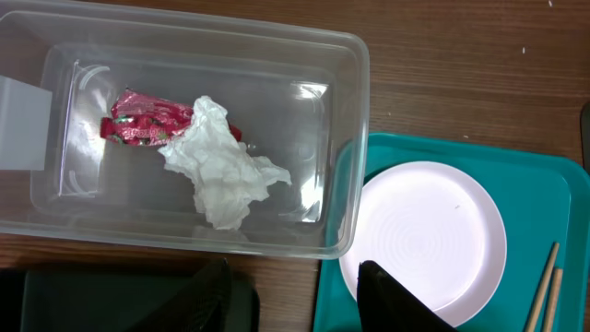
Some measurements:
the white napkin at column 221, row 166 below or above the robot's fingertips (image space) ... Above
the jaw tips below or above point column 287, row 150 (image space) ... Below
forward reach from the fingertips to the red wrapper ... 20.6 cm
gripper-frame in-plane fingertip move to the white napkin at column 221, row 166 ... Left 7.2 cm; down 5.7 cm
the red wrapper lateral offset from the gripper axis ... Left 15.2 cm
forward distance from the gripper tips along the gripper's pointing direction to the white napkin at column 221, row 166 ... 19.3 cm
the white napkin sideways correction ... Left 7.2 cm
